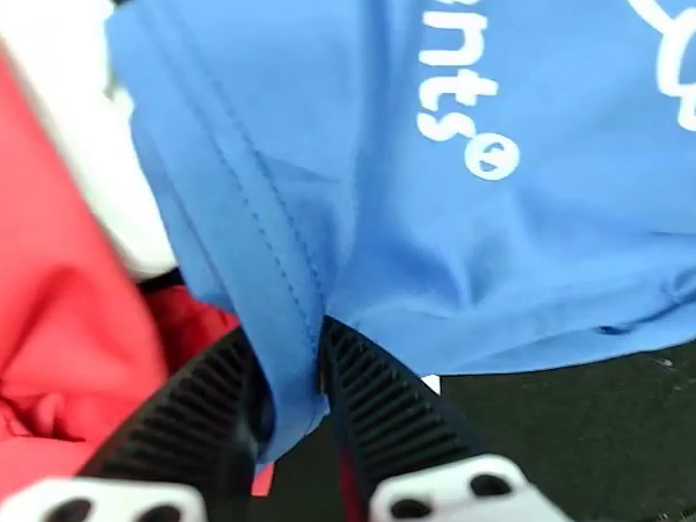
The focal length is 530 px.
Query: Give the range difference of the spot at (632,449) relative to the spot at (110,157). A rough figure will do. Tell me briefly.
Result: The spot at (632,449) sits 12 cm further back.
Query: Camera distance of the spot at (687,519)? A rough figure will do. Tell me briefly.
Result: It's about 30 cm away.
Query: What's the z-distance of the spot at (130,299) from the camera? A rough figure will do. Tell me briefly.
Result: The camera is 13 cm from the spot at (130,299).
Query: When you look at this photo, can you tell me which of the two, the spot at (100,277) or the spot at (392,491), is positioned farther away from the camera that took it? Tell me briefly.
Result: It's the spot at (100,277).
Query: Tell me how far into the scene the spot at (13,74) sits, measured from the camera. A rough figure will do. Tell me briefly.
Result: I'd estimate 12 cm.
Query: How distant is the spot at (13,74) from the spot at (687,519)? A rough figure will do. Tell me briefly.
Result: Close to 37 cm.
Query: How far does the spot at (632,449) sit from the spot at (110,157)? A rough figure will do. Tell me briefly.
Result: About 25 cm.
